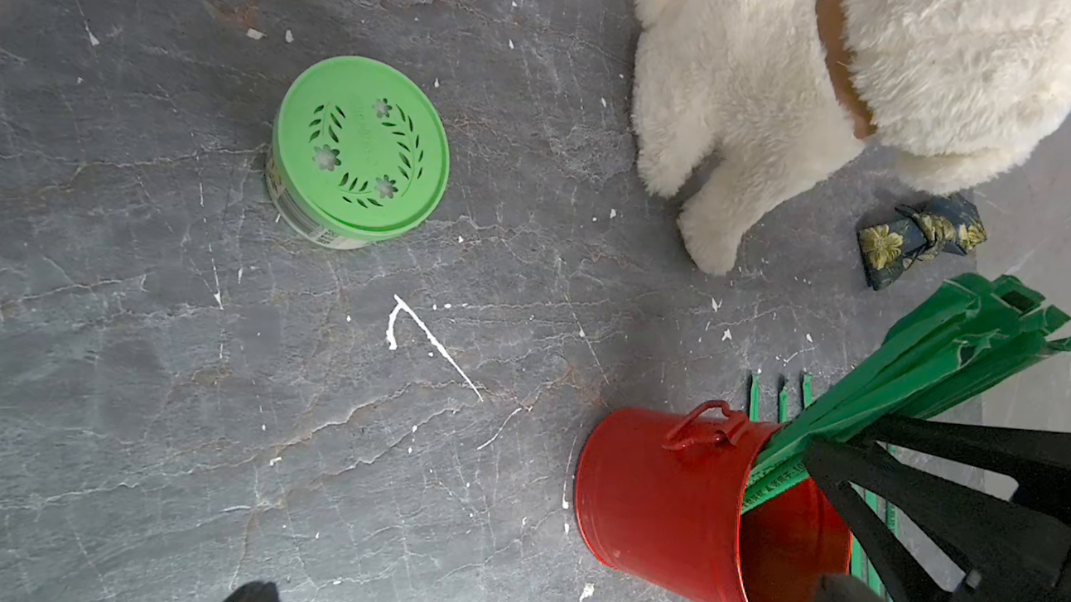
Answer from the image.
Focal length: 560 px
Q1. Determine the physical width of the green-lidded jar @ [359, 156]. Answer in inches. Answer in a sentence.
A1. The physical width of the green-lidded jar @ [359, 156] comes out to 2.7 in.

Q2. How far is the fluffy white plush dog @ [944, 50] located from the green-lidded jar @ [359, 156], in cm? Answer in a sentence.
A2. The real-world distance between the fluffy white plush dog @ [944, 50] and the green-lidded jar @ [359, 156] is approximately 27.2 cm.

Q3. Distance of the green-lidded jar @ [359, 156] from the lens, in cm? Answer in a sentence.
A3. In camera coordinates, the green-lidded jar @ [359, 156] has a depth of 21.7 cm.

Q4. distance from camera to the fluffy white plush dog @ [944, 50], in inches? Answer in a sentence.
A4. The fluffy white plush dog @ [944, 50] is at a depth of 10.4 in.

